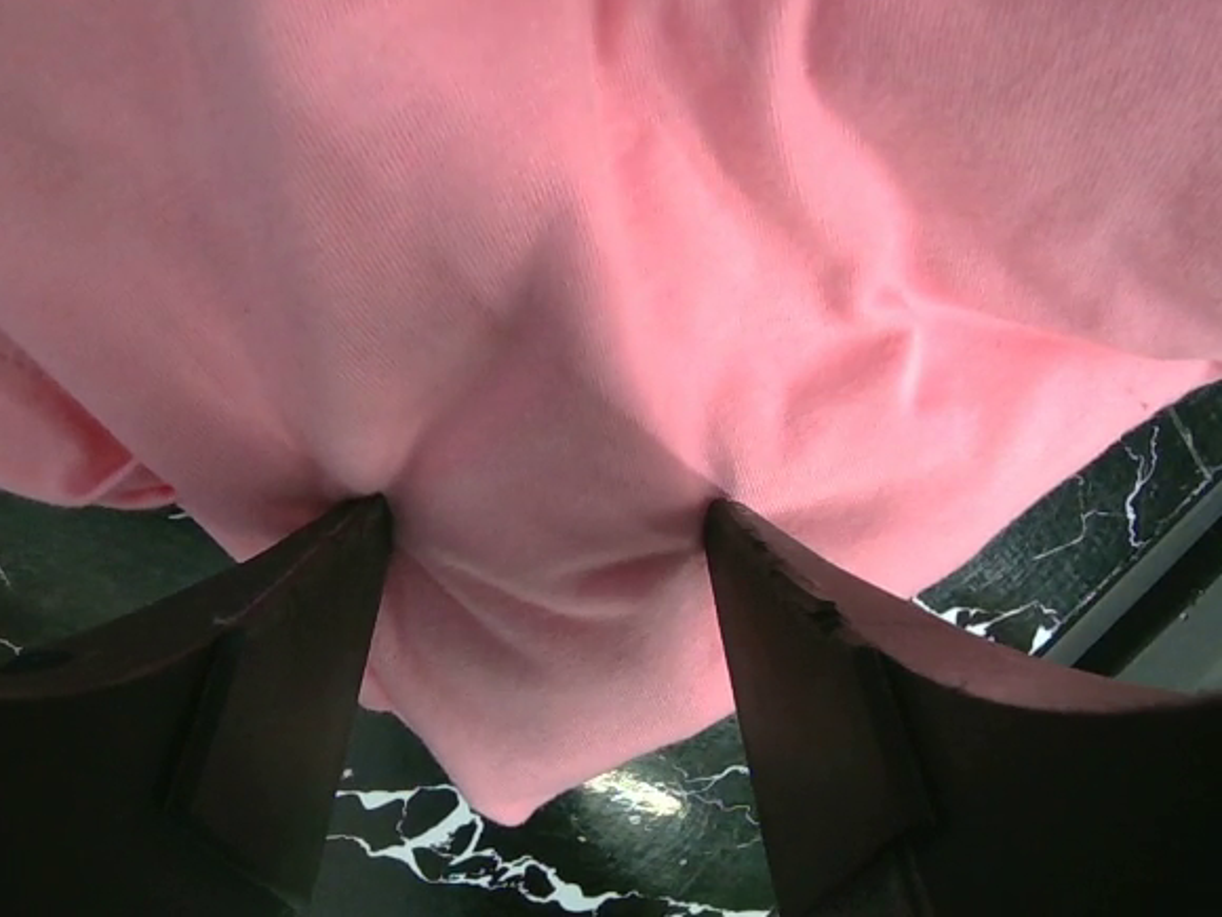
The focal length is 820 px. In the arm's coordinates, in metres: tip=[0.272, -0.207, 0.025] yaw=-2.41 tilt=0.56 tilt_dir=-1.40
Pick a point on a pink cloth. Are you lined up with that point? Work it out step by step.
Pink cloth: at (550, 226)
Spot straight below the gripper: (540, 525)
Gap right in the image ~ -0.007 m
Gap up in the image ~ 0.058 m
Image right, in the arm's axes = (cos(yaw), sin(yaw)) = (cos(-2.41), sin(-2.41)) = (-0.744, -0.668)
Image up, in the arm's axes = (-sin(yaw), cos(yaw)) = (0.668, -0.744)
Move = gap right * image right + gap up * image up = -0.007 * (-0.744, -0.668) + 0.058 * (0.668, -0.744) = (0.044, -0.038) m
New position = tip + move = (0.272, -0.207) + (0.044, -0.038) = (0.316, -0.245) m
Length of the move = sqrt(0.044**2 + (-0.038)**2) = 0.058 m
Lined up (within 0.02 m)? 0.058 >= 0.02, so no
